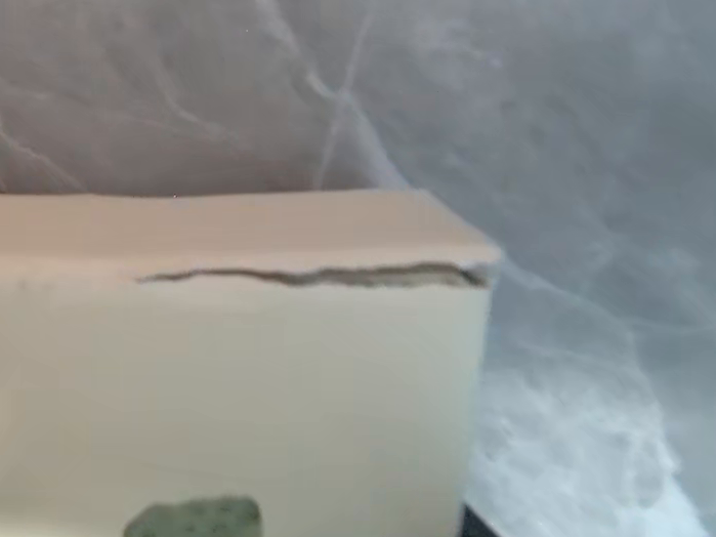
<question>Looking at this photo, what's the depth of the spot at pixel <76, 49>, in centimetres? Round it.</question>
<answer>Roughly 10 cm from the viewpoint.</answer>
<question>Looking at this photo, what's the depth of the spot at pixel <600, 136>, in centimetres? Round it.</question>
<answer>Roughly 12 cm from the viewpoint.</answer>
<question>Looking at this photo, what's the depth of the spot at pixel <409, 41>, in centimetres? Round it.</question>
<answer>Roughly 11 cm from the viewpoint.</answer>
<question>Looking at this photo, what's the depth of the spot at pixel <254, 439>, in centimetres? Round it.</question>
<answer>Roughly 9 cm from the viewpoint.</answer>
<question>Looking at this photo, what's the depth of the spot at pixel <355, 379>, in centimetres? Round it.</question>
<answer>Roughly 9 cm from the viewpoint.</answer>
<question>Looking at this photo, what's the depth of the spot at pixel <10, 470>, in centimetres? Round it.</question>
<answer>Roughly 8 cm from the viewpoint.</answer>
